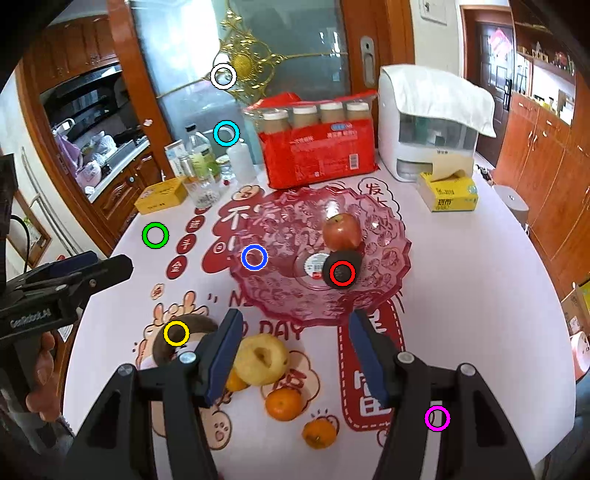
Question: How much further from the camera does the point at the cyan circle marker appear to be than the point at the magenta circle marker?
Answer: 383 mm

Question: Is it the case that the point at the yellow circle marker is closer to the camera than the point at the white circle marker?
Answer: Yes

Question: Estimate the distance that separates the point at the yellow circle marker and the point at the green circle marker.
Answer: 335 mm

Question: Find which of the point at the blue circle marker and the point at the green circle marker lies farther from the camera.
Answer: The point at the green circle marker

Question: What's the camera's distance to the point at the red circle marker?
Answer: 311 mm

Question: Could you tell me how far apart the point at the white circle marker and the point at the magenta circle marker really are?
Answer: 885 mm

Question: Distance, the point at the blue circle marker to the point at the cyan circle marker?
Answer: 445 mm

